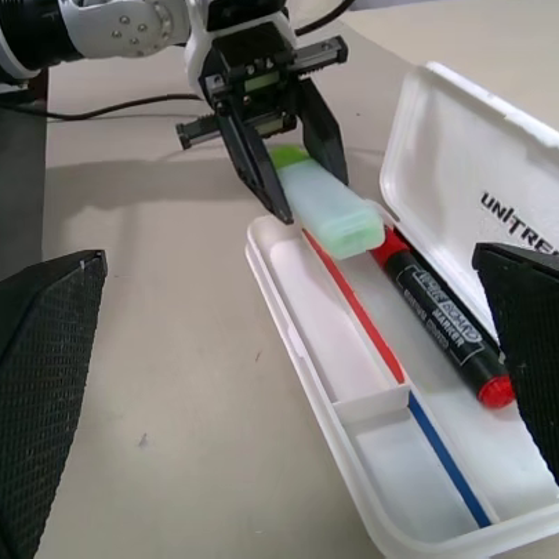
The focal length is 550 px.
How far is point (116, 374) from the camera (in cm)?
25.9
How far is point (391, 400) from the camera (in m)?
0.227
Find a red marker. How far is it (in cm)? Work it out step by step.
Position in the image: (443, 311)
Edges: (426, 331), (462, 305)
Span in pixels = sqrt((462 - 426)^2 + (331 - 305)^2) = 44 px
Real span ≈ 2.1 cm
Distance from the camera = focal length * real span / span in pixels = 550 * 2.1 / 44 = 26.2 cm
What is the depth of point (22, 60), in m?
0.340
